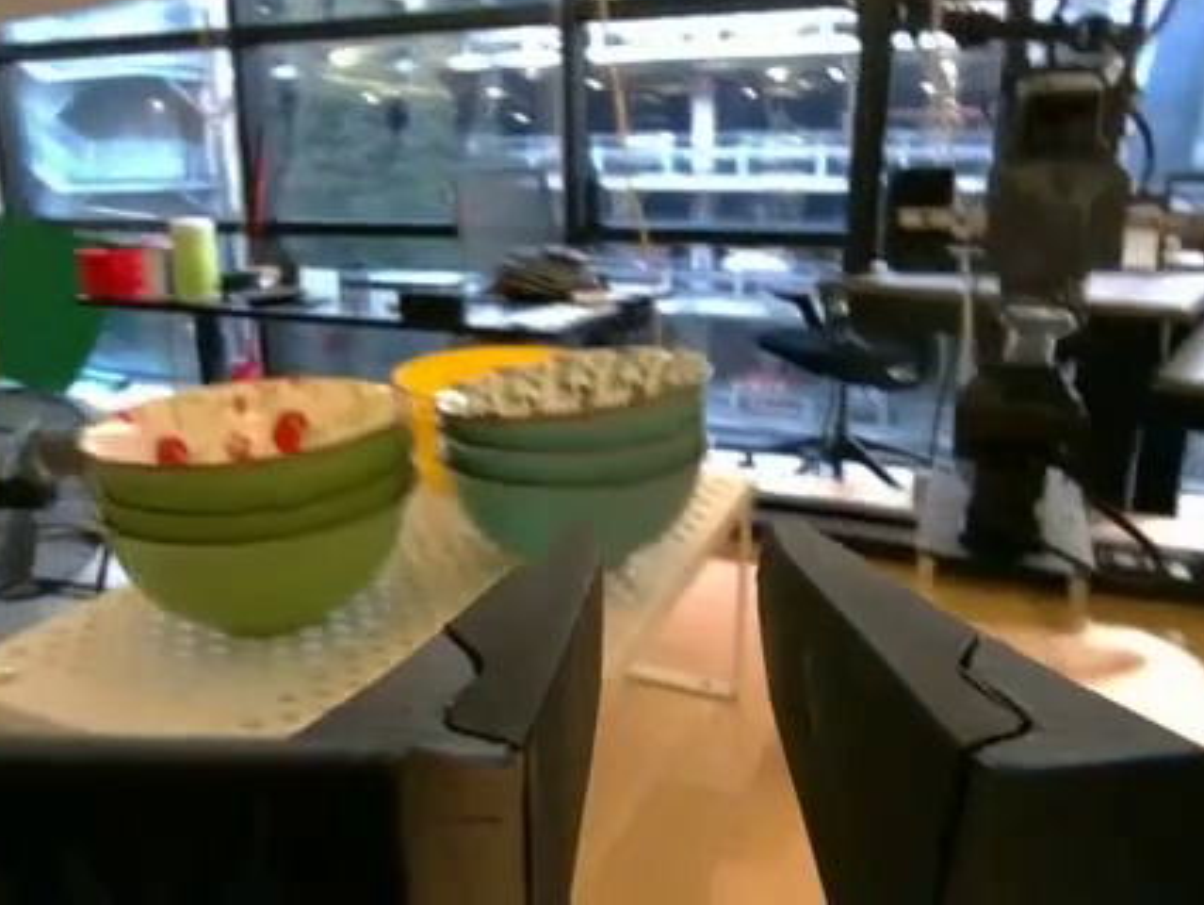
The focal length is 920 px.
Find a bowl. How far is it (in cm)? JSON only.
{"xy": [258, 589], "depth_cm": 31.2}
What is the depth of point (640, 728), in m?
0.517
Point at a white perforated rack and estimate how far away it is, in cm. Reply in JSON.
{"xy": [114, 668], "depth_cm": 32.5}
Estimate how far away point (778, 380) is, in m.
3.511
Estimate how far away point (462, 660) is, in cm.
7.0
